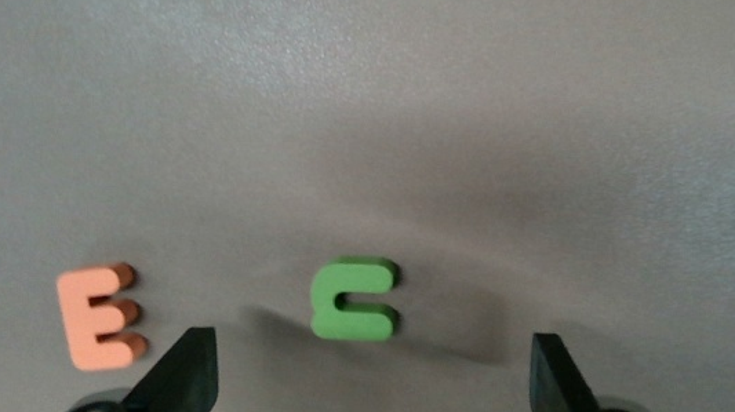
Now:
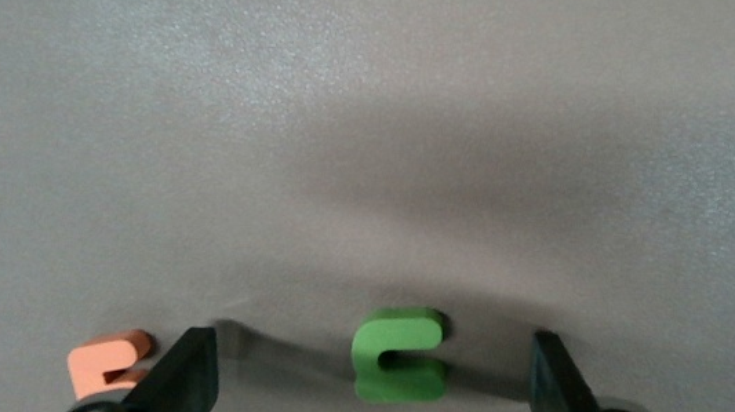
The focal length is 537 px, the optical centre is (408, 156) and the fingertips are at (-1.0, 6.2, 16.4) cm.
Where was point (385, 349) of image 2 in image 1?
[341, 290]
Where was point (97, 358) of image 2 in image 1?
[84, 285]
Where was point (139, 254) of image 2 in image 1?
[128, 193]
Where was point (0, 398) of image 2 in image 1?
out of view
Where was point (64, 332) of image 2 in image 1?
[55, 259]
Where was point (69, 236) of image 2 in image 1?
[65, 173]
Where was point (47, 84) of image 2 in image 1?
[54, 35]
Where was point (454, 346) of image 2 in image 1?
[405, 294]
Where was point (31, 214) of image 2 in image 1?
[31, 150]
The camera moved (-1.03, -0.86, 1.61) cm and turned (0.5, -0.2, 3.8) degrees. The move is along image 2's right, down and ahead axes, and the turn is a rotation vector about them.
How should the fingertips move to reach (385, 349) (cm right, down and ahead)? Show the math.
In image 1: (341, 290)
Lens distortion: small
With the camera's turn undone = (341, 290) rotated by (-0.5, 0.2, -3.8) degrees = (352, 299)
Parallax in y = 299 - 349 = -50 px
Pixels from centre = 299 - 156 = 143 px
Depth = (focal length × move down - pixels from centre × move ahead) / parallax = (537 × (-0.86) - 143 × 1.61) / (-50) = (-461.82 - 230.23) / (-50) = -692.05 / (-50) = 13.8 cm
Right of the camera = (x - centre x) × depth / focal length = (385 - 408) × 13.8 / 537 = -0.6 cm
Down from the camera = (y - centre y) × depth / focal length = (349 - 156) × 13.8 / 537 = 5.0 cm
From the fingertips = (right, down, depth) - fingertips = (-0.6, 5.0, 13.8) - (-1.0, 6.2, 16.4) = (0.4, -1.2, -2.6) cm
Between the fingers? maybe
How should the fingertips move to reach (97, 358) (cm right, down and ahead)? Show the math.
In image 1: (84, 285)
Lens distortion: small
With the camera's turn undone = (84, 285) rotated by (-0.5, 0.2, -3.8) degrees = (95, 311)
Parallax in y = 311 - 358 = -47 px
Pixels from centre = 311 - 156 = 155 px
Depth = (focal length × move down - pixels from centre × move ahead) / parallax = (537 × (-0.86) - 155 × 1.61) / (-47) = (-461.82 - 249.55) / (-47) = -711.37 / (-47) = 15.1 cm
Right of the camera ≈ -8.9 cm
Down from the camera ≈ 5.8 cm
From the fingertips = (right, down, depth) - fingertips = (-8.9, 5.8, 15.1) - (-1.0, 6.2, 16.4) = (-7.9, -0.4, -1.3) cm
Between the fingers? no
